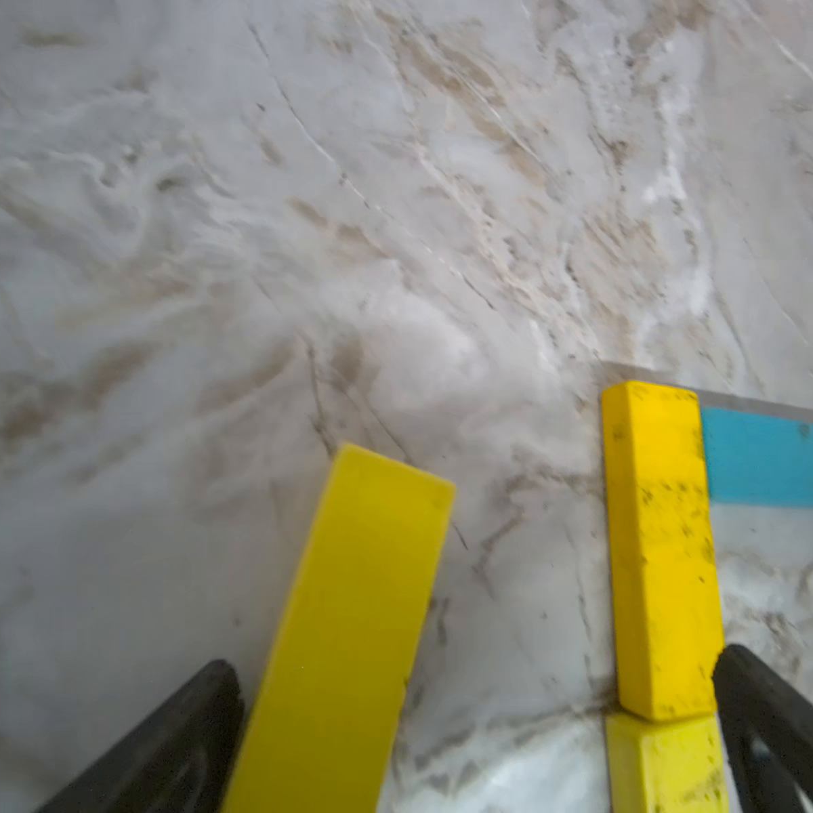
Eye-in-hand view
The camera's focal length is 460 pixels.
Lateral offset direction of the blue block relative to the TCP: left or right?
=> right
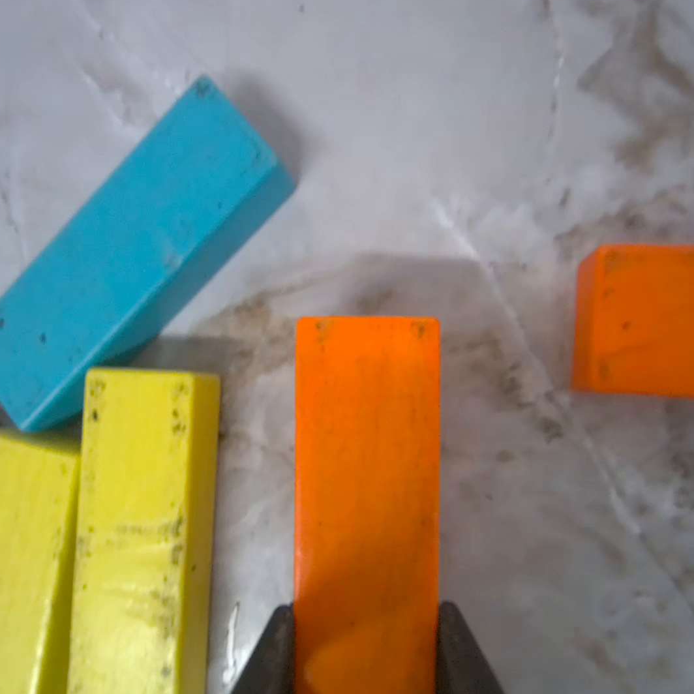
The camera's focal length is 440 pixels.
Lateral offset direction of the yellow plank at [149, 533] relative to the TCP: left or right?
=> left
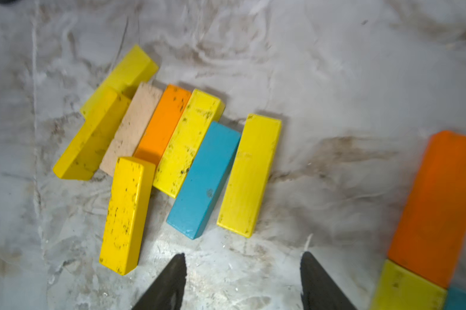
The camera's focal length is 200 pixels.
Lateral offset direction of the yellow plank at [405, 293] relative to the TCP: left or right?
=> right
